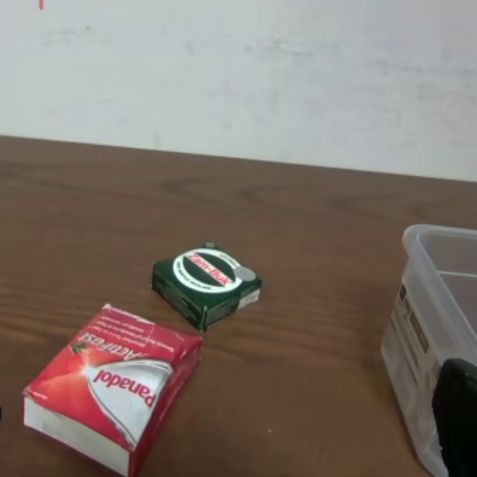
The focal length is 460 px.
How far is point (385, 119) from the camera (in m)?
0.589
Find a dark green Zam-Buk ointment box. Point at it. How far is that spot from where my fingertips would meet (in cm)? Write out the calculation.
Where the fingertips would meet: pixel (201, 386), depth ≈ 9.5 cm
Dark green Zam-Buk ointment box: pixel (206, 284), depth ≈ 34.7 cm
Forward = object depth − fingertip depth = 34.7 − 9.5 = 25.2 cm
Right of the fingertips ≈ 0.1 cm
Down from the fingertips ≈ 1.2 cm
Distance = √(forward² + right² + down²) = √(25.2² + 0.1² + 1.2²) = 25.2 cm
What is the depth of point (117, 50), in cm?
55.4
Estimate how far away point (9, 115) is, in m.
0.602
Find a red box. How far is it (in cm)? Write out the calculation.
Location: (102, 393)
Edges: (71, 448), (142, 318)
Span in the image = √((142 − 71)² + (448 − 318)²) = 148 px
True span ≈ 8.2 cm
Depth = focal length × true span / span in the image = 460 × 8.2 / 148 = 25.5 cm
